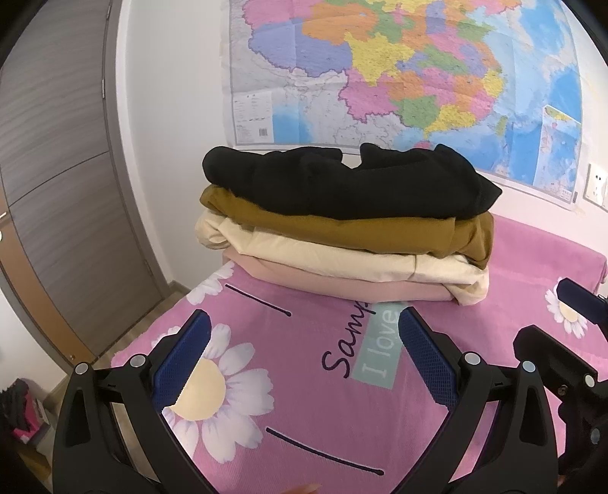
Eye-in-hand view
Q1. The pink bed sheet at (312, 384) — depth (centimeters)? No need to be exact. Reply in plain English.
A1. Estimated at 21 centimeters.

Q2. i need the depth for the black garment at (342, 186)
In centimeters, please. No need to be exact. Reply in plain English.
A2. 24 centimeters from the camera.

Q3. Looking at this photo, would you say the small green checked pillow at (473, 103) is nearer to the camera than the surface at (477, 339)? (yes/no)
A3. I don't see a small green checked pillow.

